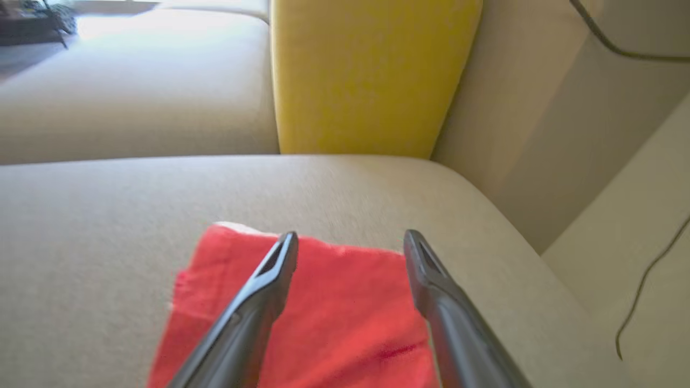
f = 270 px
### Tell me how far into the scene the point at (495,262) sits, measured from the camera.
Approximately 27.6 centimeters.

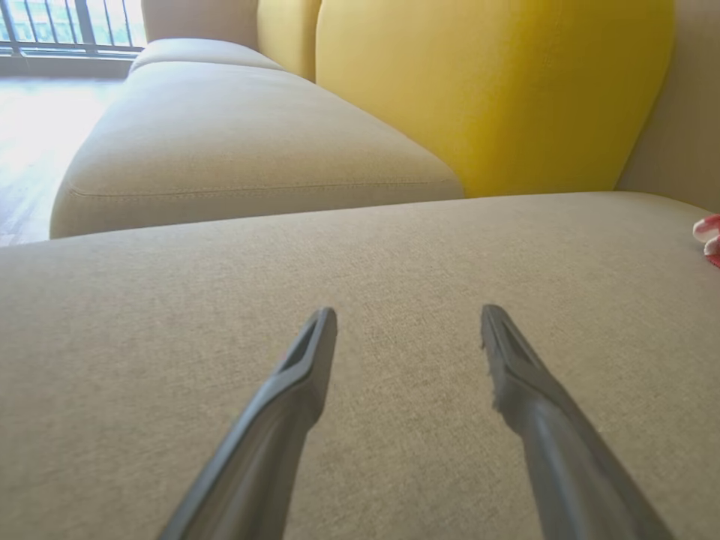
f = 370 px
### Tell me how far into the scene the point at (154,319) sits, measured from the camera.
Approximately 18.7 centimeters.

